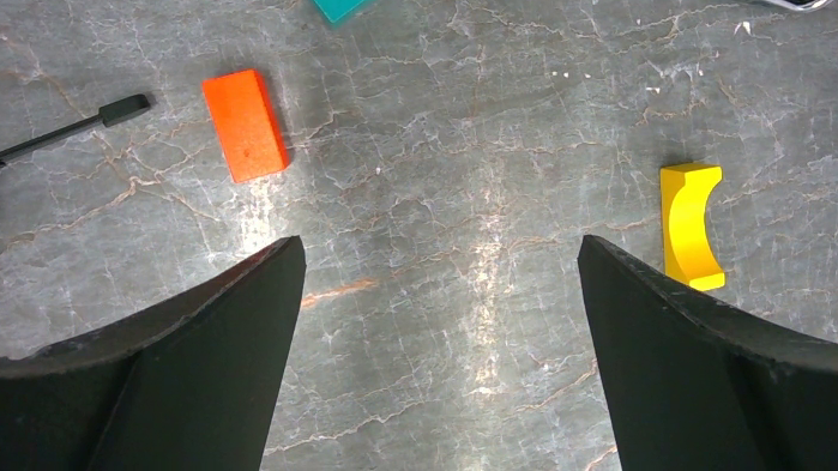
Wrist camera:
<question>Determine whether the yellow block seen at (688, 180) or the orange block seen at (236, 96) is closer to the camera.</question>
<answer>orange block</answer>
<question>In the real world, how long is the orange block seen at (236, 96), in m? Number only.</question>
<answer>0.050</answer>
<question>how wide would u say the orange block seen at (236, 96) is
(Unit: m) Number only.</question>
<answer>0.028</answer>
